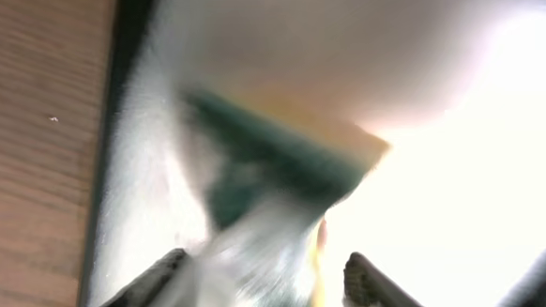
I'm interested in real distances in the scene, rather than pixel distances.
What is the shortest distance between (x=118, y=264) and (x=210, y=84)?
0.11 metres

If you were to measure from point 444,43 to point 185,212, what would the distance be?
0.13 m

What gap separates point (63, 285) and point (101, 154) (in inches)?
3.73

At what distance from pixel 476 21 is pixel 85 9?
141 millimetres

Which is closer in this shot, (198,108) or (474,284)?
(198,108)

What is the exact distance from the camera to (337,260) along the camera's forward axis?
0.16 metres

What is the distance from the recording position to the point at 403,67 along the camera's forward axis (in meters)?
0.12

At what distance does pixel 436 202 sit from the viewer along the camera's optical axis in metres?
0.15

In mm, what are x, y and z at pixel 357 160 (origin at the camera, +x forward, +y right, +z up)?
(134, 37, -3)

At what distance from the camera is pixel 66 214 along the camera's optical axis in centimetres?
14.6

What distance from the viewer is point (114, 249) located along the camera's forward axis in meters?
0.16

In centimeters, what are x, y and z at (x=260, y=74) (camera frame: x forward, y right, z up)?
(11.7, -0.5, 3.0)

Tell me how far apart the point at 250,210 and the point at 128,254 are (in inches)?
2.87

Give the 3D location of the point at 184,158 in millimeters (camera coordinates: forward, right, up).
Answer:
(132, -39, -2)

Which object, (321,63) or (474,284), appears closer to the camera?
(321,63)

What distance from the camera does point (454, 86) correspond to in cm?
12.3

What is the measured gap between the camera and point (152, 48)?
0.11 meters

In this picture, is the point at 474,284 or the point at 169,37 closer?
the point at 169,37

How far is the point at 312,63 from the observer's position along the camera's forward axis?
0.380 ft

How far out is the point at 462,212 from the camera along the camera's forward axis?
5.99 inches

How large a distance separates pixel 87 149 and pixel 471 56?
0.16m
